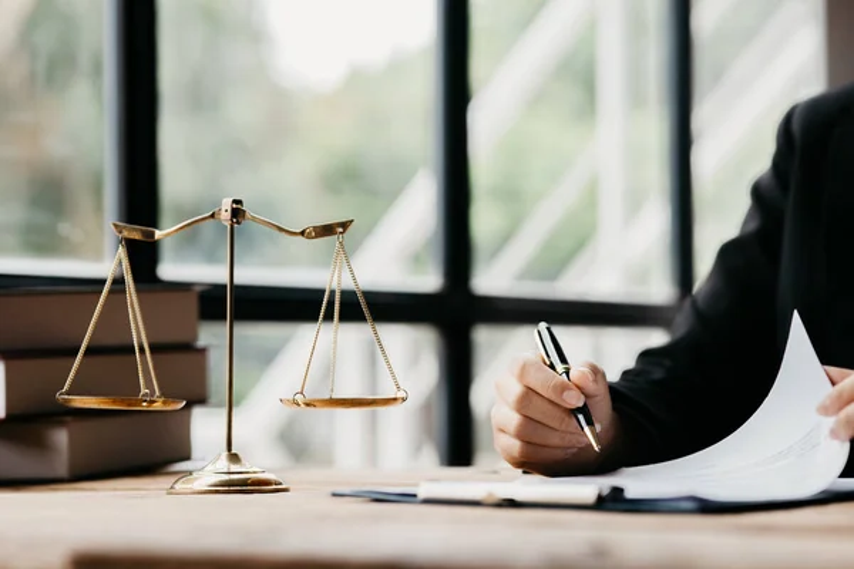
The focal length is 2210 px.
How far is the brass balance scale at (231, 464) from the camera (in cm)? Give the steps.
Edges: (56, 393), (408, 393)
Physical size ≈ 33.3 cm
Size in the image = 408 - 56 = 352 px
Distance from the camera = focal length · physical size / size in the image = 2210 · 33.3 / 352 = 209.1 cm
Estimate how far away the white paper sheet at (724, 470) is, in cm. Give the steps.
Edges: (527, 483), (799, 315)
Physical size ≈ 29.6 cm
Size in the image = √((799 - 527)² + (483 - 315)²) = 320 px
Distance from the camera = focal length · physical size / size in the image = 2210 · 29.6 / 320 = 204.4 cm
